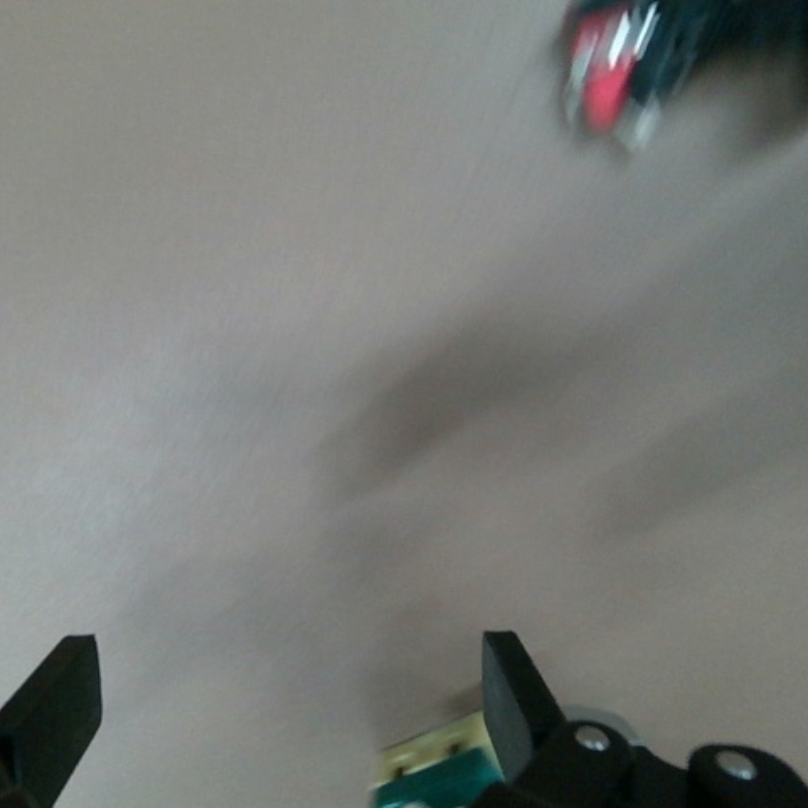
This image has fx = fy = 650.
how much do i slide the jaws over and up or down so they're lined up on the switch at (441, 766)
right by 4.6 cm; down by 6.1 cm
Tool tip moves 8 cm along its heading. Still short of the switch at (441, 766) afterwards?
no
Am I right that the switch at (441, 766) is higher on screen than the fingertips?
no
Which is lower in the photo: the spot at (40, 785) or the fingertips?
the spot at (40, 785)
